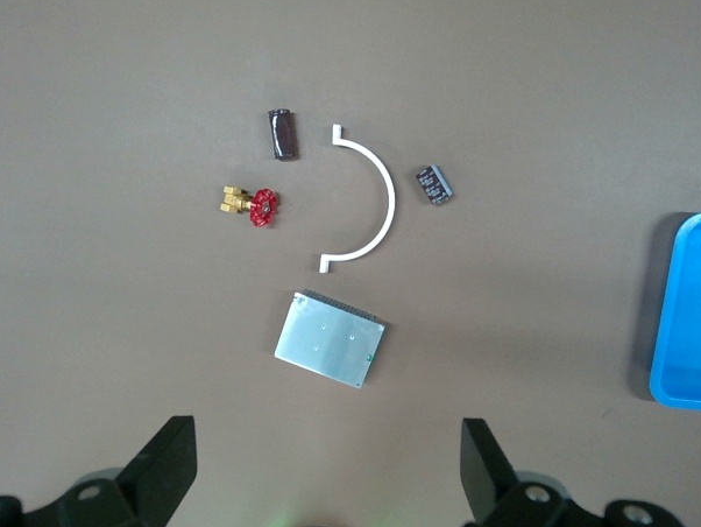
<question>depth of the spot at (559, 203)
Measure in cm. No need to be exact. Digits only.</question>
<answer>60</answer>
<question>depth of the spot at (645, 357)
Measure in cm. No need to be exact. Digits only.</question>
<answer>62</answer>
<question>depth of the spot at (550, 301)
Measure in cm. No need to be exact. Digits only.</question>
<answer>62</answer>
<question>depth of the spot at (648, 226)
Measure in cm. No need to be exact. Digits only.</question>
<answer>59</answer>
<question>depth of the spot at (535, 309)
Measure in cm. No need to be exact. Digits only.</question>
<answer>62</answer>
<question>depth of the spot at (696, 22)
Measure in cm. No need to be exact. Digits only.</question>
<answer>56</answer>
